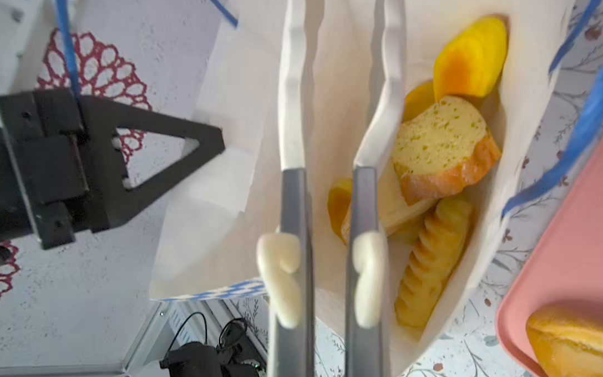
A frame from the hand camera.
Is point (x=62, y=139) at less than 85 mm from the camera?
No
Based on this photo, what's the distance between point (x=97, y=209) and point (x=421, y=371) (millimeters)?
About 360 mm
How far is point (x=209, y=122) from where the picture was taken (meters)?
About 0.254 m
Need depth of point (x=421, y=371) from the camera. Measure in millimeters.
About 400 mm
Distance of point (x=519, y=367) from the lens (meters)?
About 0.341 m
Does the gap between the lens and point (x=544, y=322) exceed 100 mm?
Yes
